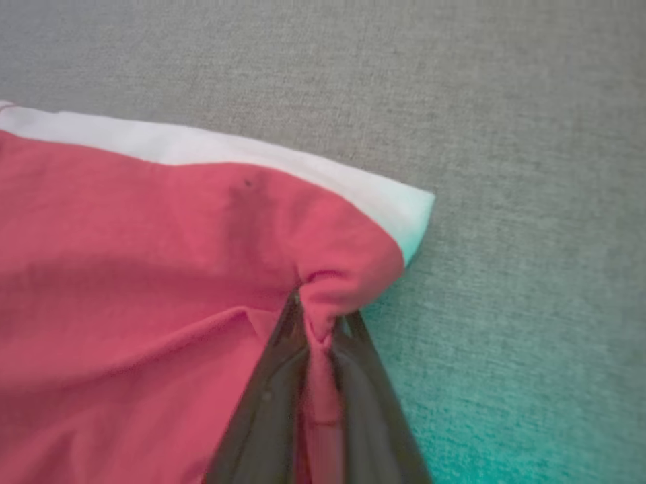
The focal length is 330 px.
Q1. The point at (x=233, y=50) is how far from the camera?
A1. 0.155 m

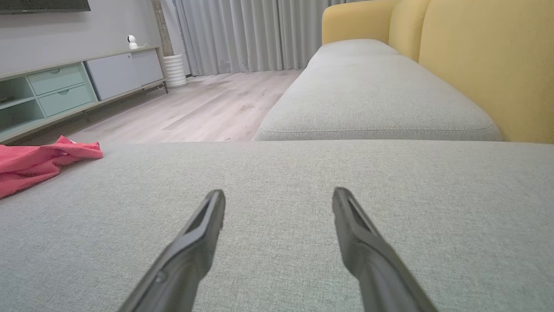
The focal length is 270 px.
Q2. The point at (x=295, y=11) is how far from the camera?
A2. 3.469 m

